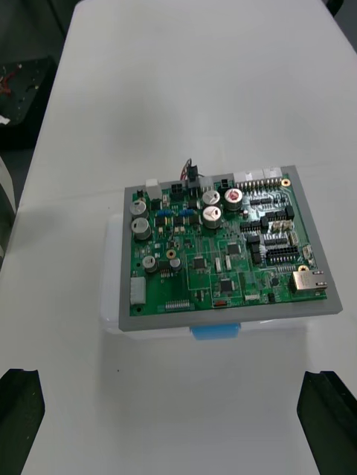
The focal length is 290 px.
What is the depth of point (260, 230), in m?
0.285
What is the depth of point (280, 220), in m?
0.287
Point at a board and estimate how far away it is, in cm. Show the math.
Pixel: (243, 260)
Endpoints: (131, 251), (308, 237)
Size in pixels = sqrt((308 - 131)^2 + (251 - 237)^2) = 178 px
Physical size: about 17.1 cm
Distance = focal length * physical size / size in pixels = 290 * 17.1 / 178 = 27.9 cm
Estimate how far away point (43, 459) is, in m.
0.335
